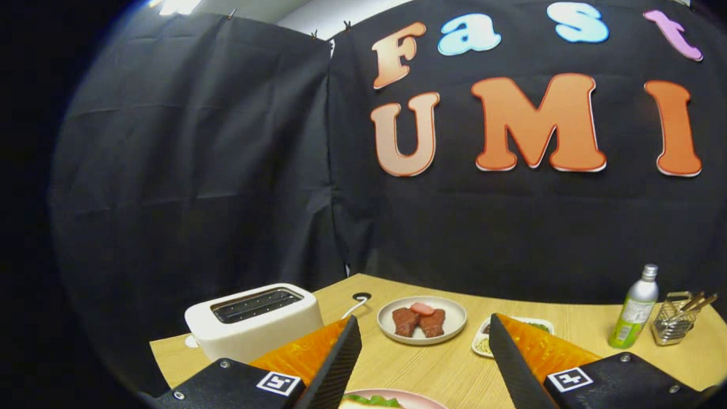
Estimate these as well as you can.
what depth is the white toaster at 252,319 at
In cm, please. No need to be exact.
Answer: Approximately 30 cm
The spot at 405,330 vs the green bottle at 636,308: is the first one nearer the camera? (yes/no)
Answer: No
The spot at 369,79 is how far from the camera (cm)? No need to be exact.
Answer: Approximately 110 cm
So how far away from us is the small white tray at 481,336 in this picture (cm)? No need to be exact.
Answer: Approximately 41 cm
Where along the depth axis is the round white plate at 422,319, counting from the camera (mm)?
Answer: Approximately 509 mm
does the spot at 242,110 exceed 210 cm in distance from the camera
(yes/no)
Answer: No
